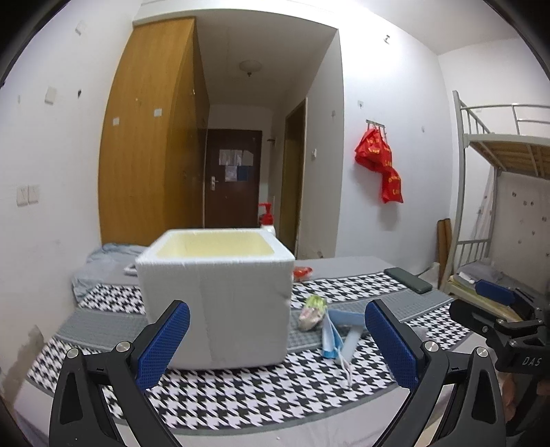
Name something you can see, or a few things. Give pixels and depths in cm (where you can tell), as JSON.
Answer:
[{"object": "white foam box", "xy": [217, 296], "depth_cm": 21.3}, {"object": "blue face mask", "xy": [339, 335]}]

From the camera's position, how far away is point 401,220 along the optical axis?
1664 mm

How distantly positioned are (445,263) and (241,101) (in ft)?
13.151

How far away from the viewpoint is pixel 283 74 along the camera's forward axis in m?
2.202

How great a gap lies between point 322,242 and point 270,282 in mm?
1605

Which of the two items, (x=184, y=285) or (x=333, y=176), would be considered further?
(x=333, y=176)

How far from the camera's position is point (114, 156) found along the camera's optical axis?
1105 mm

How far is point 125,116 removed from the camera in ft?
3.432

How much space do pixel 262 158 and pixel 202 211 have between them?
1490 mm

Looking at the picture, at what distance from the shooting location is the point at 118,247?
1.227 metres

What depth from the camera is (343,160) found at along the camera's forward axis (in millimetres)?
1415

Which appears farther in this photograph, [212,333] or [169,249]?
[169,249]

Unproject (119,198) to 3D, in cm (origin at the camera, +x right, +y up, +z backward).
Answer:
(-113.5, 29.7, -119.5)

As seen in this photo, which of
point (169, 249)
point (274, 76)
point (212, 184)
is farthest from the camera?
point (212, 184)

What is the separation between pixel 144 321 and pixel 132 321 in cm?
2.6

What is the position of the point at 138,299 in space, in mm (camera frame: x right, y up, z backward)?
(-304, -132, -382)

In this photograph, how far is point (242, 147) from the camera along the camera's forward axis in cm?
363.8

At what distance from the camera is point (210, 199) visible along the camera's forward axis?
3.738 m
